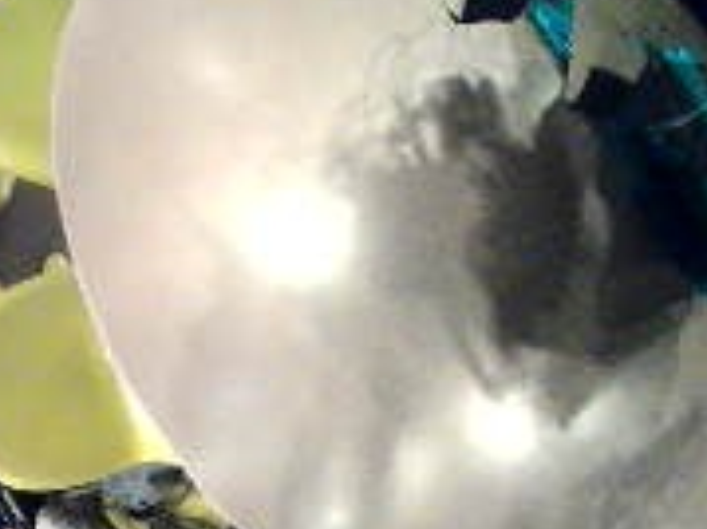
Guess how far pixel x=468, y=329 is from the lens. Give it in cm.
9.3

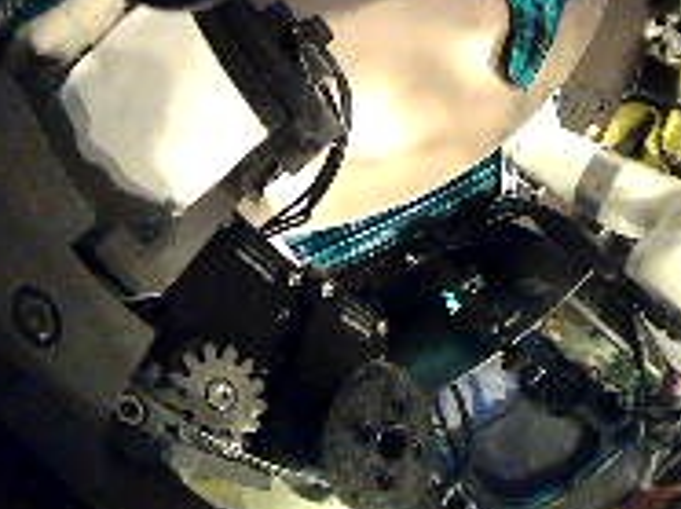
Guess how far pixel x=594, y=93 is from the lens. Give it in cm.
124.5

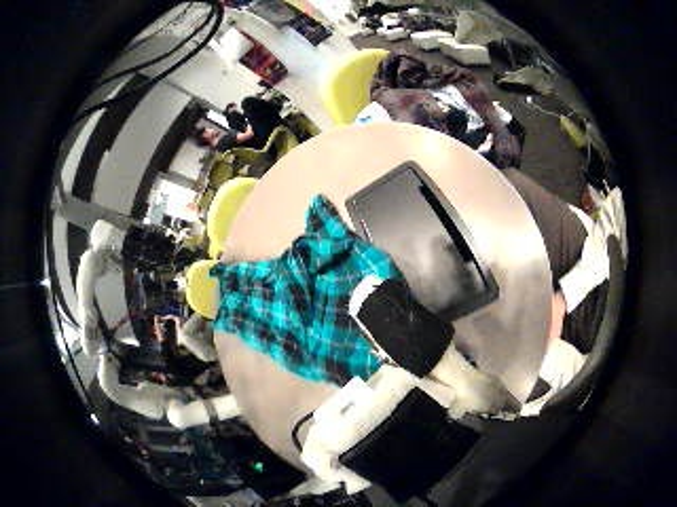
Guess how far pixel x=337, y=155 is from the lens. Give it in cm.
31.9

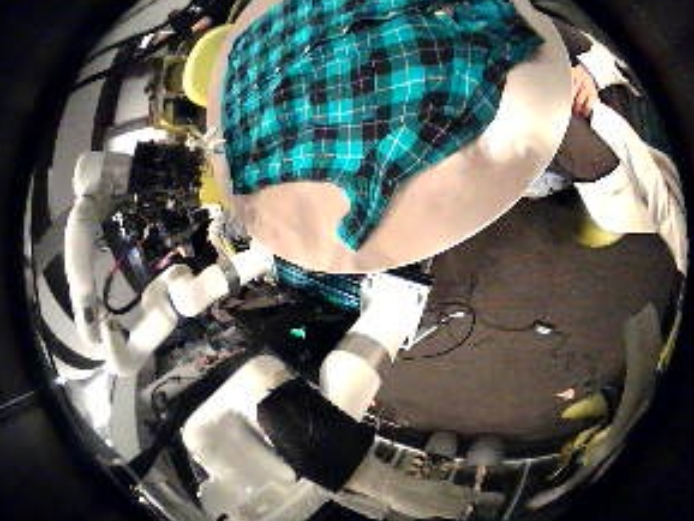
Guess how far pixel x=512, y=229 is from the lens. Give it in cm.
66.3

